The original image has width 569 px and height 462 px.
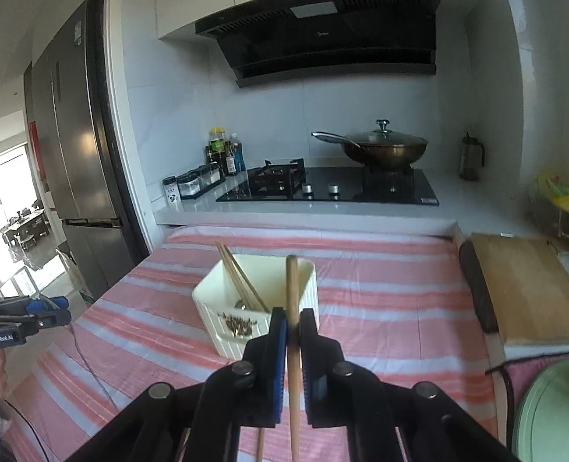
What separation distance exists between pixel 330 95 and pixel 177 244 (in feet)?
2.928

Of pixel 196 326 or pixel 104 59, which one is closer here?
pixel 196 326

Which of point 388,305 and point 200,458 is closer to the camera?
point 200,458

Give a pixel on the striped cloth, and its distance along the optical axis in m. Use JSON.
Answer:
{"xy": [383, 291], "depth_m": 0.489}

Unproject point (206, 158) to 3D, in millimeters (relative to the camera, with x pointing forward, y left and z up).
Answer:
(1252, 380, 355)

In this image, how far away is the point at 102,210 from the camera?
1008mm

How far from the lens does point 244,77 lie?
1082mm

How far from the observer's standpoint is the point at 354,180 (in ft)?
3.169

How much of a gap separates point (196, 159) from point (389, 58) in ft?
3.121

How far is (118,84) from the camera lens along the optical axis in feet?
2.321

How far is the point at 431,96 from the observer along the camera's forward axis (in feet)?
3.053

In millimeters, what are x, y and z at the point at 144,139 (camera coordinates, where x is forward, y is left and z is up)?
(880, 528, 352)

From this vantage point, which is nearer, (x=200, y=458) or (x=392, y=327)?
(x=200, y=458)

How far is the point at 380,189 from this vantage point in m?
0.847

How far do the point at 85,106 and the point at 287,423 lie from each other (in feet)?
3.987

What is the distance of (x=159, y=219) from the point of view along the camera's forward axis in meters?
0.970

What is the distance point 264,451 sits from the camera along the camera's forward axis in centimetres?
24.8

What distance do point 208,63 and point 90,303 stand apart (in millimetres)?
1998

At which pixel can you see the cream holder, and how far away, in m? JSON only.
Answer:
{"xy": [226, 313], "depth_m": 0.336}
